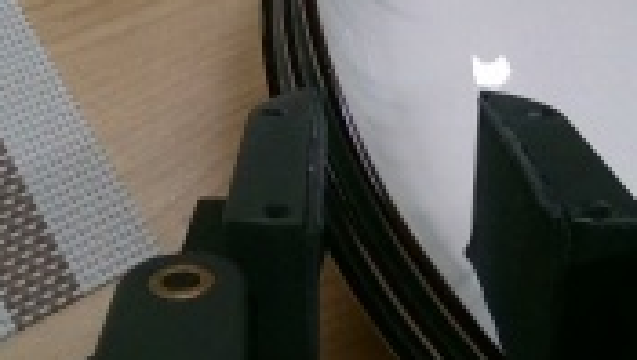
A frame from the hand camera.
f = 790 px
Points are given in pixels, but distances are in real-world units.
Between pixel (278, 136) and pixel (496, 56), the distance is 8.3 cm.
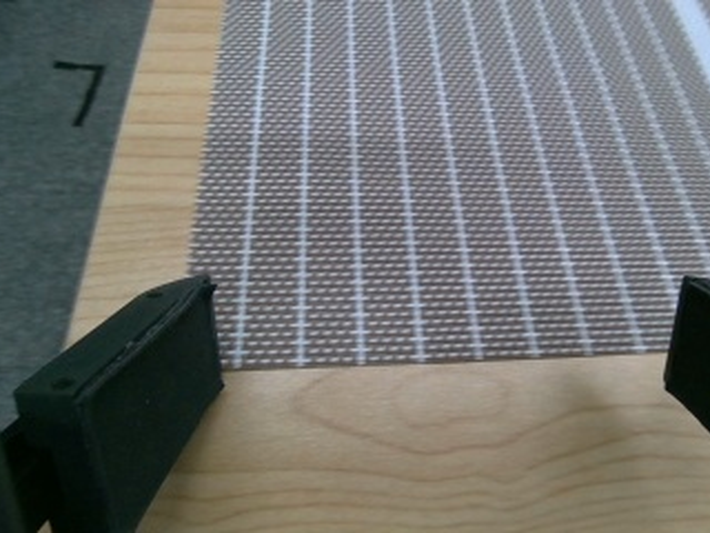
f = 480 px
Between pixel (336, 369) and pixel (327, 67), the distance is 8.7 cm.
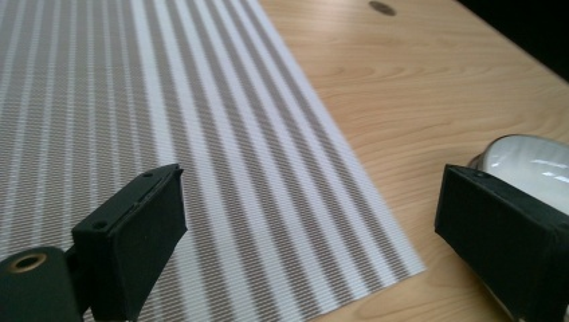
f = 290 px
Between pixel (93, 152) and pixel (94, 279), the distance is 14.9 cm.
